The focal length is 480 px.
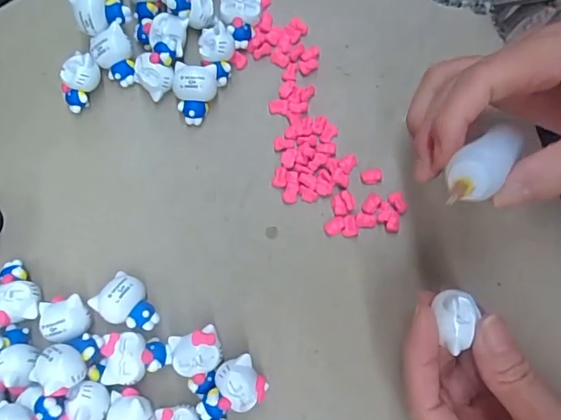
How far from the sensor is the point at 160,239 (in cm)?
28.0

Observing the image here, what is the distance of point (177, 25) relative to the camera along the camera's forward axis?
11.37 inches

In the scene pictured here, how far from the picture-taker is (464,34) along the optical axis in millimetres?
298

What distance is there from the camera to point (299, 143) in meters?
0.286

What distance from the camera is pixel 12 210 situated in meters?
0.285

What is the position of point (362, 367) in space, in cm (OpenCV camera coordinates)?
(4.4, 8.5, 26.4)

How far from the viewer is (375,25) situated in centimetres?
30.3

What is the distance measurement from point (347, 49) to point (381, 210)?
106 mm

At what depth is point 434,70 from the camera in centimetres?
24.7

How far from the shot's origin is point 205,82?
0.915 feet

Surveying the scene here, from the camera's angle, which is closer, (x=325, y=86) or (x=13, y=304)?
(x=13, y=304)

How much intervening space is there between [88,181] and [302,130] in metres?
0.131

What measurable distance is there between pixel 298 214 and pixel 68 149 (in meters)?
0.145

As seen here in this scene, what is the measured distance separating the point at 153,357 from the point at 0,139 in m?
0.167

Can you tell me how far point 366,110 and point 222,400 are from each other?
18.3 centimetres

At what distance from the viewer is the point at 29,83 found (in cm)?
30.2

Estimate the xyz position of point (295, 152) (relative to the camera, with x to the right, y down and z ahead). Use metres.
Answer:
(0.009, -0.034, 0.283)

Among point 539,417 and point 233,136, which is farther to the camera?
point 233,136

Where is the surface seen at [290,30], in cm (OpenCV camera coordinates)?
(0.6, -11.3, 30.1)

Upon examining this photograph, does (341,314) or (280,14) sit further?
(280,14)

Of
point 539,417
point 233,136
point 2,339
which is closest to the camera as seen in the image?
point 539,417

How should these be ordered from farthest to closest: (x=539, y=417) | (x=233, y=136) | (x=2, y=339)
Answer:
(x=233, y=136)
(x=2, y=339)
(x=539, y=417)

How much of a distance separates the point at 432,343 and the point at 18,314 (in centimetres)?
20.9
